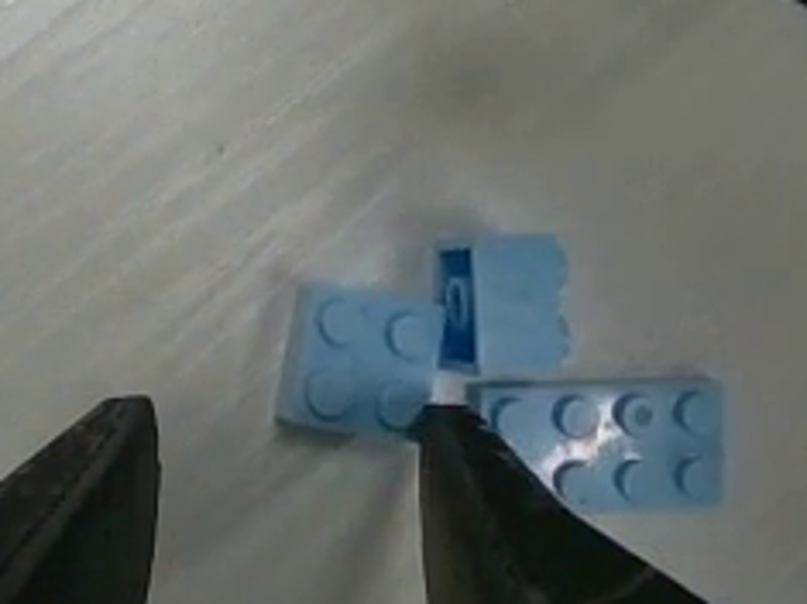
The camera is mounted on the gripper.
If the small light blue square brick located at (499, 286) and the small light blue lego located at (362, 344) traded places, would the small light blue lego located at (362, 344) then be on the left or right of the small light blue square brick located at (499, 286) in the photo?
right

If objects are stored in an array ordered by image column, with index 0 at the left, which gets the last index: the small light blue square brick located at (499, 286) or the small light blue lego located at (362, 344)?
the small light blue square brick

